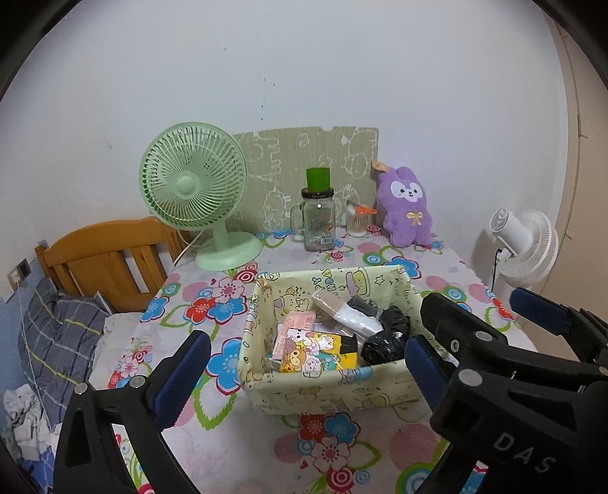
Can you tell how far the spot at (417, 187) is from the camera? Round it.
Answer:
The spot at (417, 187) sits about 54 cm away.
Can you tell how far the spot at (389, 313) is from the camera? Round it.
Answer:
The spot at (389, 313) sits about 27 cm away.
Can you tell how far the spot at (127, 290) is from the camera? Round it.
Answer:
The spot at (127, 290) sits about 71 cm away.
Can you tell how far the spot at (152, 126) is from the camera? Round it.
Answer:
The spot at (152, 126) sits about 46 cm away.
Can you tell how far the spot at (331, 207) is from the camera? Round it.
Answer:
The spot at (331, 207) sits about 51 cm away.
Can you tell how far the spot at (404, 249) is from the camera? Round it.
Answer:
The spot at (404, 249) sits about 54 cm away.
